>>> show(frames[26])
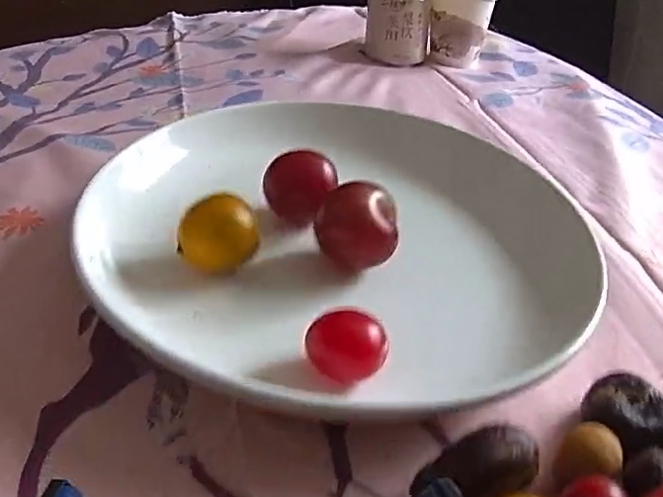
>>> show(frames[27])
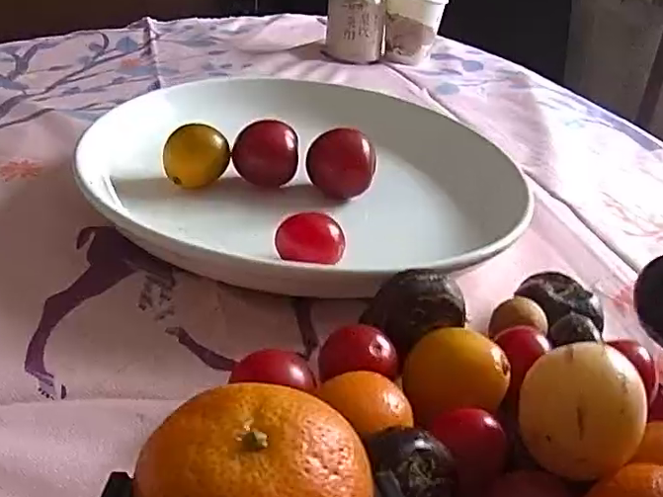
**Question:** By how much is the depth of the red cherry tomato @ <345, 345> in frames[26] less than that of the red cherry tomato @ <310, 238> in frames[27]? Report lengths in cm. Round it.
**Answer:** 4 cm

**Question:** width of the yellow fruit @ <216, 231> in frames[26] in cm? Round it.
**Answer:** roughly 4 cm

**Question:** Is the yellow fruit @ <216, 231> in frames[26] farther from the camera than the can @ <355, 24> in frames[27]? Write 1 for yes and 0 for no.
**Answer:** 0

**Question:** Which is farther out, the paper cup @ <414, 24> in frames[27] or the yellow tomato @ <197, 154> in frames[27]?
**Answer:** the paper cup

